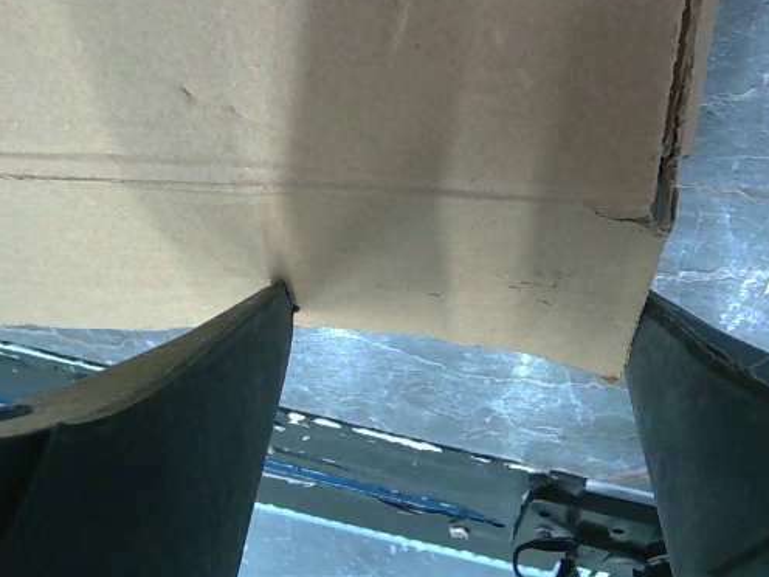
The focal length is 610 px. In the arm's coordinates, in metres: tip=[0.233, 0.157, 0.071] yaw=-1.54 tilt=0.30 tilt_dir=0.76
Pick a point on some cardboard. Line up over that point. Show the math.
Cardboard: pixel (385, 82)
Spot straight below the gripper: (451, 299)
Error right in the image ≈ -0.010 m
Error up in the image ≈ 0.058 m
Image right, in the arm's axes = (cos(yaw), sin(yaw)) = (cos(-1.54), sin(-1.54)) = (0.031, -1.000)
Image up, in the arm's axes = (-sin(yaw), cos(yaw)) = (1.000, 0.031)
Move = error right × image right + error up × image up = -0.010 × (0.031, -1.000) + 0.058 × (1.000, 0.031) = (0.058, 0.012) m
New position = tip + move = (0.233, 0.157) + (0.058, 0.012) = (0.291, 0.169) m
Length of the move = √(0.058² + 0.012²) = 0.059 m
Lined up before the move (within 0.02 m)? 0.059 ≥ 0.02, so no
